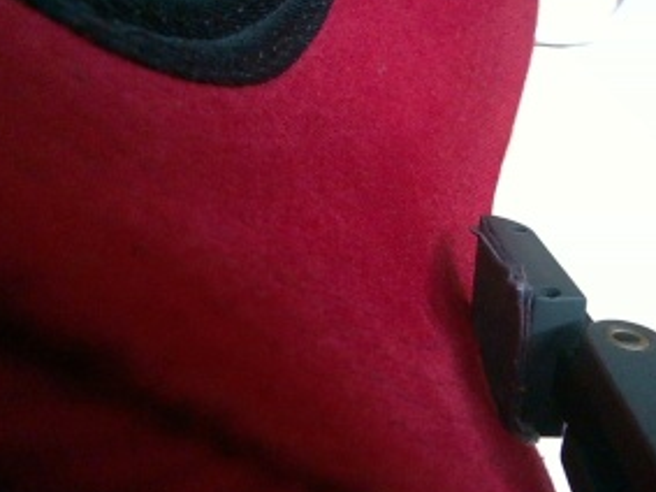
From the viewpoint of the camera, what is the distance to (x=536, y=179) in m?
0.150

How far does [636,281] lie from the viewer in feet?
0.459

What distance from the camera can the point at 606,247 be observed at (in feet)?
0.471

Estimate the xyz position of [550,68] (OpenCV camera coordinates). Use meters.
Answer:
(0.081, -0.065, 0.176)

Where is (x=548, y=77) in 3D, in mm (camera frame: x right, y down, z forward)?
(79, -61, 173)

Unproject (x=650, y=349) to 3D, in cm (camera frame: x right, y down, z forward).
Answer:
(4.2, 1.3, 6.1)

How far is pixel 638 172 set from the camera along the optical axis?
0.161 meters

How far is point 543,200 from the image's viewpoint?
0.147 m

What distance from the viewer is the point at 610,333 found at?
6.4cm

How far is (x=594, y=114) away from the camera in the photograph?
170 mm

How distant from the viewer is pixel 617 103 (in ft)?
0.576

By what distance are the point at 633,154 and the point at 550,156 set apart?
3.6 cm

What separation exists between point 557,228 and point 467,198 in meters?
0.039

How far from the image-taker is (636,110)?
17.6cm
